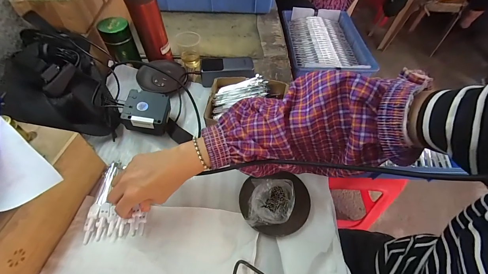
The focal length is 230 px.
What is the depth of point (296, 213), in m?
0.357
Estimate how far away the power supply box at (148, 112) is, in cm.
47.5
